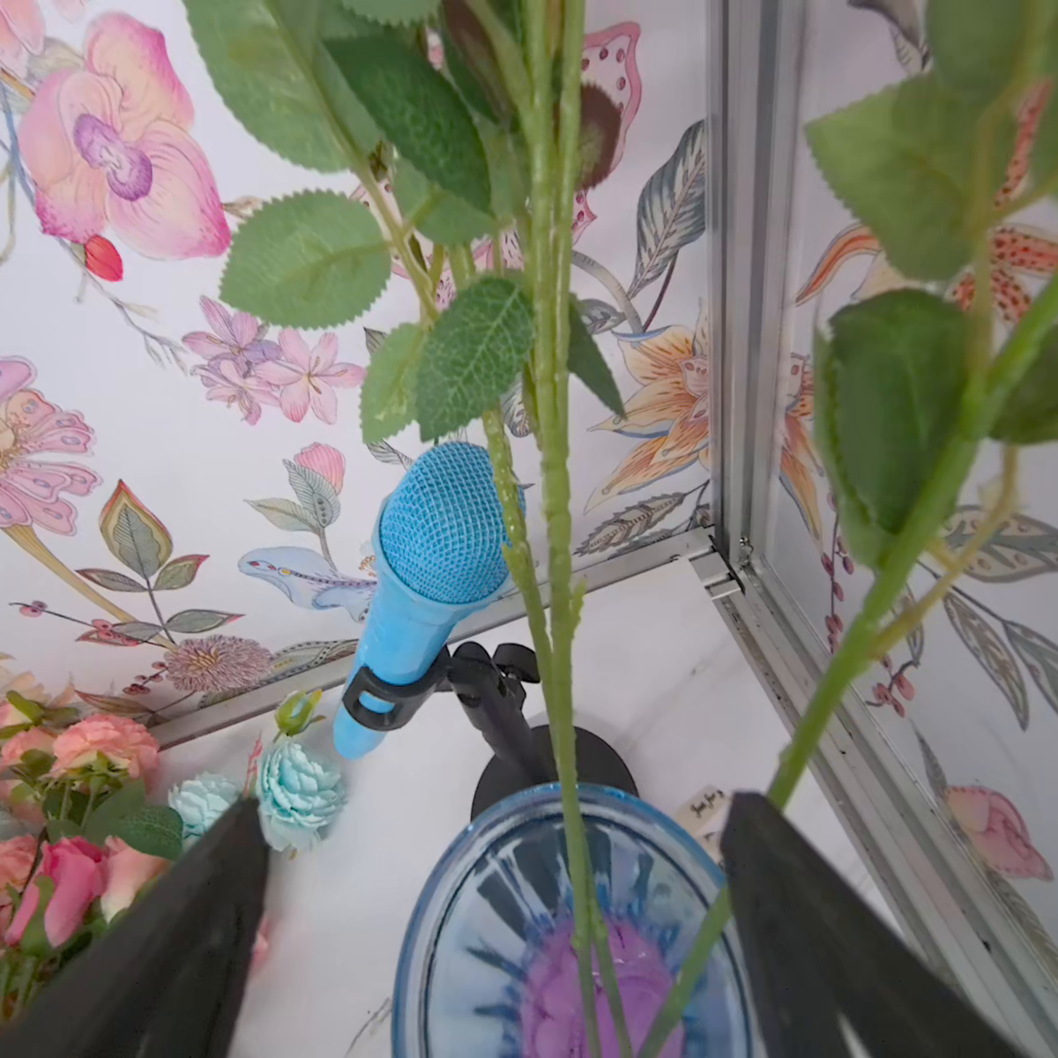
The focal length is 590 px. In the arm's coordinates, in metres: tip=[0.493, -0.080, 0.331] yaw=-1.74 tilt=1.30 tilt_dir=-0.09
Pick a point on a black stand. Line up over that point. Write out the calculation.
Black stand: pixel (478, 677)
Going straight down, the gripper lands at: (606, 1014)
Error right in the image ~ -0.040 m
Error up in the image ~ 0.110 m
Image right, in the arm's axes = (cos(yaw), sin(yaw)) = (cos(-1.74), sin(-1.74)) = (-0.168, -0.986)
Image up, in the arm's axes = (-sin(yaw), cos(yaw)) = (0.986, -0.168)
Move = error right * image right + error up * image up = -0.040 * (-0.168, -0.986) + 0.110 * (0.986, -0.168) = (0.115, 0.021) m
Goal = tip + move = (0.493, -0.080) + (0.115, 0.021) = (0.608, -0.059) m
Distance to move = sqrt(0.115**2 + 0.021**2) = 0.117 m
Already lined up (within 0.02 m)? 0.117 >= 0.02, so no
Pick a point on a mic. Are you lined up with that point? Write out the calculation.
Mic: pixel (436, 541)
Going straight down, the gripper lands at: (606, 1014)
Error right in the image ~ -0.025 m
Error up in the image ~ 0.090 m
Image right, in the arm's axes = (cos(yaw), sin(yaw)) = (cos(-1.74), sin(-1.74)) = (-0.168, -0.986)
Image up, in the arm's axes = (-sin(yaw), cos(yaw)) = (0.986, -0.168)
Move = error right * image right + error up * image up = -0.025 * (-0.168, -0.986) + 0.090 * (0.986, -0.168) = (0.093, 0.010) m
Goal = tip + move = (0.493, -0.080) + (0.093, 0.010) = (0.586, -0.070) m
Distance to move = sqrt(0.093**2 + 0.010**2) = 0.094 m
Lined up (within 0.02 m)? 0.094 >= 0.02, so no
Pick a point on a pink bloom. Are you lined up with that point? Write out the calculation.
Pink bloom: pixel (114, 160)
Going straight down, the gripper lands at: (606, 1014)
Error right in the image ~ -0.171 m
Error up in the image ~ 0.275 m
Image right, in the arm's axes = (cos(yaw), sin(yaw)) = (cos(-1.74), sin(-1.74)) = (-0.168, -0.986)
Image up, in the arm's axes = (-sin(yaw), cos(yaw)) = (0.986, -0.168)
Move = error right * image right + error up * image up = -0.171 * (-0.168, -0.986) + 0.275 * (0.986, -0.168) = (0.300, 0.122) m
Goal = tip + move = (0.493, -0.080) + (0.300, 0.122) = (0.793, 0.042) m
Distance to move = sqrt(0.300**2 + 0.122**2) = 0.324 m
Lined up (within 0.02 m)? 0.324 >= 0.02, so no
